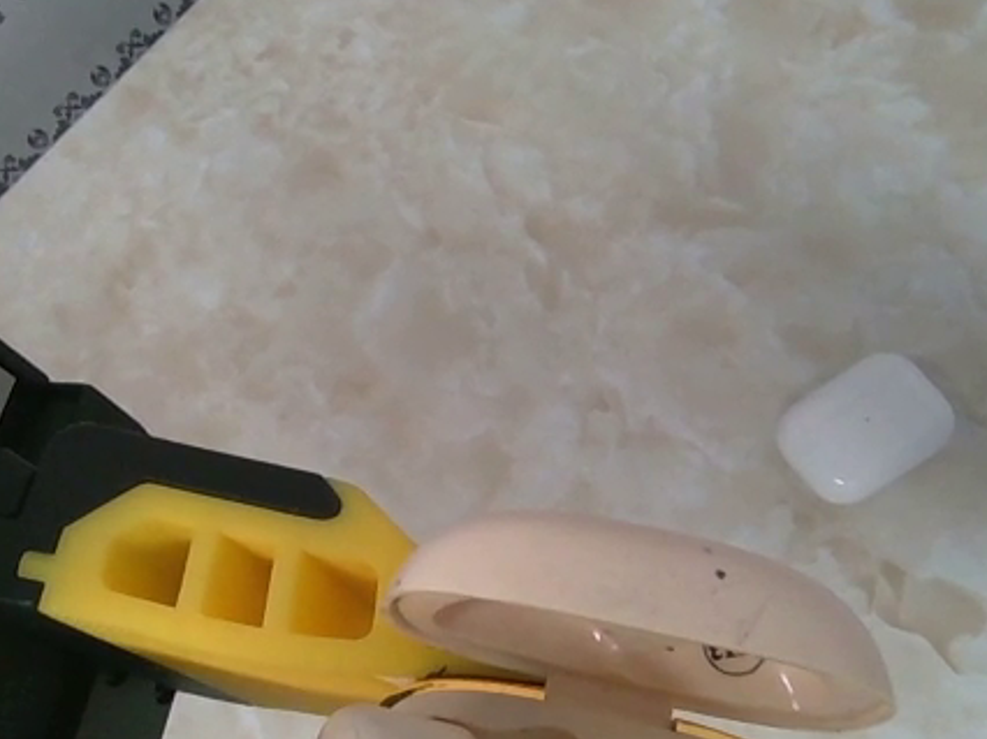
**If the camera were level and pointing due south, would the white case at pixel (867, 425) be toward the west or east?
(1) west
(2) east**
1

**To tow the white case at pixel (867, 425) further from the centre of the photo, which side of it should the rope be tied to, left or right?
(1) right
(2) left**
1

